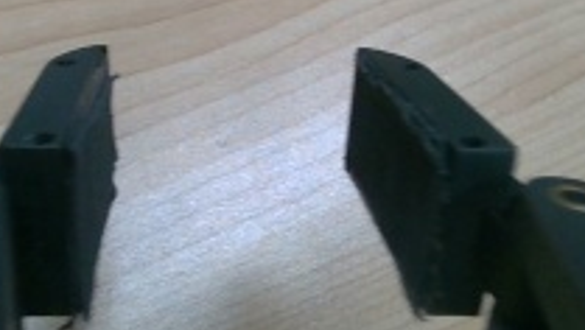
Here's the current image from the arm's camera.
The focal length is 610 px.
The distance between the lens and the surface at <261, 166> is 0.15 metres.
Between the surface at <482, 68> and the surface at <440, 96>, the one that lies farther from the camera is the surface at <482, 68>.
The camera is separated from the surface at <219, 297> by 0.13 metres.
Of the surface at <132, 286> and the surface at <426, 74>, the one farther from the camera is the surface at <132, 286>.
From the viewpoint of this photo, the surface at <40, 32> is 0.14 metres away.
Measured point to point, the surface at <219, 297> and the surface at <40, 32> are 0.08 metres apart.
